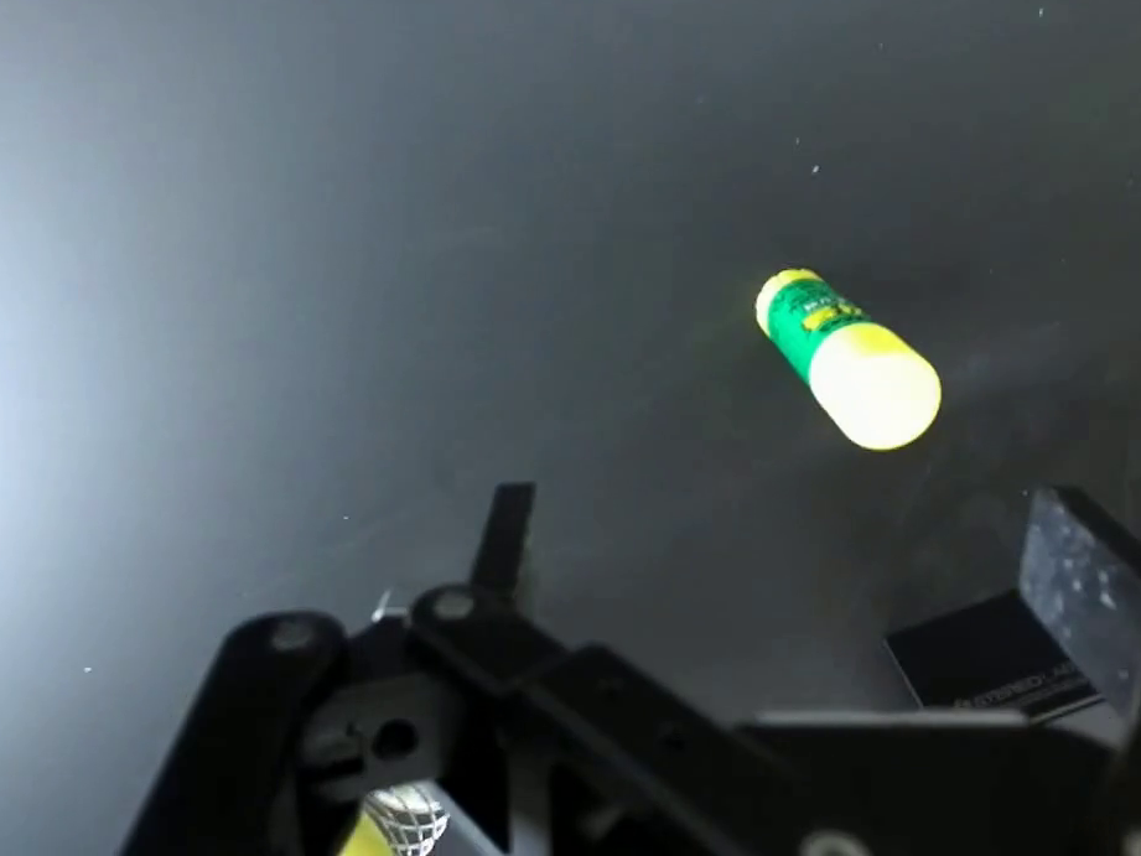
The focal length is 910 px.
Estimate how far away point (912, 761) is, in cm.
9.1
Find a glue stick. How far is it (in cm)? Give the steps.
Pixel: (869, 377)
Opposite edges: (812, 389), (877, 325)
Span in pixels = √((877 - 812)² + (389 - 325)²) = 91 px
True span ≈ 2.7 cm
Depth = focal length · true span / span in pixels = 910 · 2.7 / 91 = 27.0 cm
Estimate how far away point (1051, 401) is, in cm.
38.7
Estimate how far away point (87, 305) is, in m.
0.343
